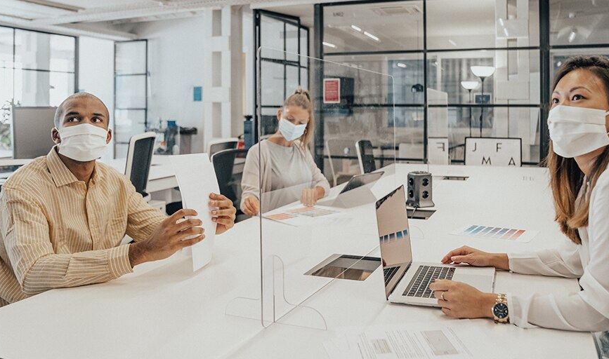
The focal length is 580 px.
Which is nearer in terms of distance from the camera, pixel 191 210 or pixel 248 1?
pixel 191 210

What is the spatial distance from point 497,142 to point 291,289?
435 centimetres

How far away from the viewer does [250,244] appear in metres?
2.05

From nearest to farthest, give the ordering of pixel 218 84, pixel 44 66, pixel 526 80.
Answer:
pixel 526 80, pixel 218 84, pixel 44 66

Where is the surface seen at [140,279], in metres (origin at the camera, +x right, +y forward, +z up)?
(-0.46, 1.61, -0.28)

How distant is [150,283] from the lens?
1.57m

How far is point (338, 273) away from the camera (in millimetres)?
1653

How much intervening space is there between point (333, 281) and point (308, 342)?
17.4 inches

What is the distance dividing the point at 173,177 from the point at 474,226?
2.77m

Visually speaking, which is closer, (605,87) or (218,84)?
(605,87)

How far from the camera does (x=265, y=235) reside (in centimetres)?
126

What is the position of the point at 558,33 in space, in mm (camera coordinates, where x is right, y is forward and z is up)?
(2690, 6216, 1549)

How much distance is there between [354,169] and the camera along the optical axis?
69.4 inches

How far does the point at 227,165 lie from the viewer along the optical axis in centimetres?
317

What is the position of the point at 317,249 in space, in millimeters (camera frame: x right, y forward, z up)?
(33, 1538, -187)

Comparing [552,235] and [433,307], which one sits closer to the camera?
[433,307]

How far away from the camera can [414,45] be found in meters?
6.82

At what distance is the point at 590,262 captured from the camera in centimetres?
130

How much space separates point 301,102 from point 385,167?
84 centimetres

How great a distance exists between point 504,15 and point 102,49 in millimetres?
6983

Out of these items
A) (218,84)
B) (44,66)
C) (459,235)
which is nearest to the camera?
(459,235)

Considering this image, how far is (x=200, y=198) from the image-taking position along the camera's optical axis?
1.62 metres

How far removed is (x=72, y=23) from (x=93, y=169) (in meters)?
7.97
